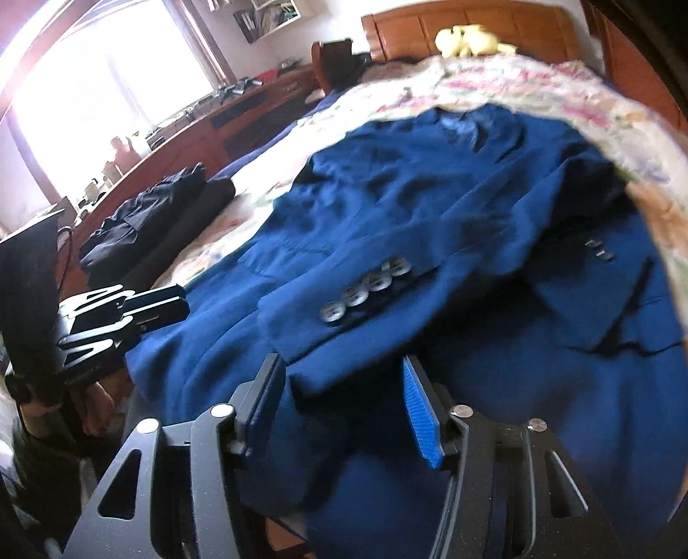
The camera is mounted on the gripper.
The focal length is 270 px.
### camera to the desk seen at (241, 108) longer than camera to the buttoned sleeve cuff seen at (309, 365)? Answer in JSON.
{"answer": true}

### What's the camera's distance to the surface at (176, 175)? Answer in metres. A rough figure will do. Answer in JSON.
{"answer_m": 0.47}

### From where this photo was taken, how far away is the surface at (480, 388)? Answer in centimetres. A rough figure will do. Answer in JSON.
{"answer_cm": 12}

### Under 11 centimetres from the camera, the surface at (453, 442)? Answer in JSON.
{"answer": true}

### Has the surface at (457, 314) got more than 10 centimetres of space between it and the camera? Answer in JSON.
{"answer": true}

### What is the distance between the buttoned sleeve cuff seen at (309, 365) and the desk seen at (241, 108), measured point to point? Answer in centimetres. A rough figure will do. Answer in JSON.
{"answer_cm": 162}

